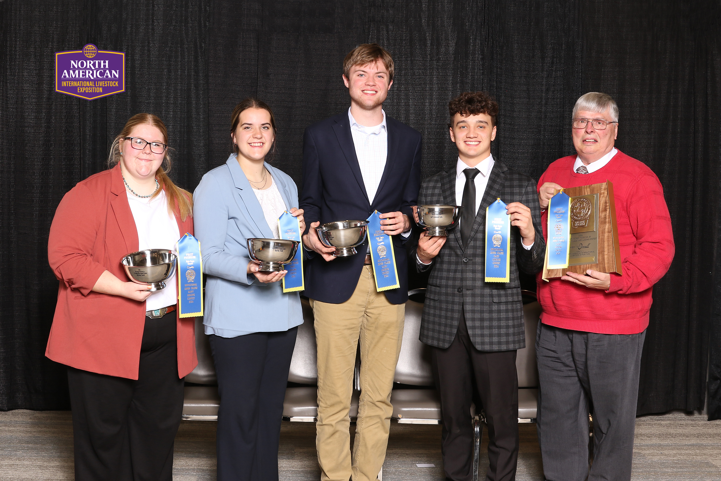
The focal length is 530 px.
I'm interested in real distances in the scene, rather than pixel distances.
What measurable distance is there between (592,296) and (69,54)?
3.52 meters

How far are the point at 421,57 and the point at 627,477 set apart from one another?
257 cm

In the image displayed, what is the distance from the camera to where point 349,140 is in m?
2.31

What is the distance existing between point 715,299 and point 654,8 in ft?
6.53

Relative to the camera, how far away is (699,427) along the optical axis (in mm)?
3469

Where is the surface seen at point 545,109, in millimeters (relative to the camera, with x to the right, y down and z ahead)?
(1190, -845, 3424)

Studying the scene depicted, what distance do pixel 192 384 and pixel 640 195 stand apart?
2441 mm

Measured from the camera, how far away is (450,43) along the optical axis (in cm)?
338

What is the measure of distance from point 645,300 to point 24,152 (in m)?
3.80

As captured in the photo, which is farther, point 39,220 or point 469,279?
point 39,220

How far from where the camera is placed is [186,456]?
2.92m

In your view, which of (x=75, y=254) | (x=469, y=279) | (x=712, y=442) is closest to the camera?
(x=75, y=254)

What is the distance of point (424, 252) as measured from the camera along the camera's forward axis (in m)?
2.24

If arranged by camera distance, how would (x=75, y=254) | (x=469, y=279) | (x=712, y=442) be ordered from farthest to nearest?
1. (x=712, y=442)
2. (x=469, y=279)
3. (x=75, y=254)

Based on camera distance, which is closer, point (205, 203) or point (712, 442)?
point (205, 203)

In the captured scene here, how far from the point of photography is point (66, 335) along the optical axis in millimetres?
1909

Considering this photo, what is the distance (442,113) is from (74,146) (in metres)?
2.46

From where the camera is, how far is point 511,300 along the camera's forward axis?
7.34 ft

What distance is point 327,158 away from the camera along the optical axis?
230cm

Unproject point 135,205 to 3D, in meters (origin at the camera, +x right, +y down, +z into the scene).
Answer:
(-0.85, -0.13, 2.01)

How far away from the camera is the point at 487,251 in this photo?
2.13 metres

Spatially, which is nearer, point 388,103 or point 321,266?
point 321,266

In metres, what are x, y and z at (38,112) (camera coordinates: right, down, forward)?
(-2.16, -0.86, 3.56)
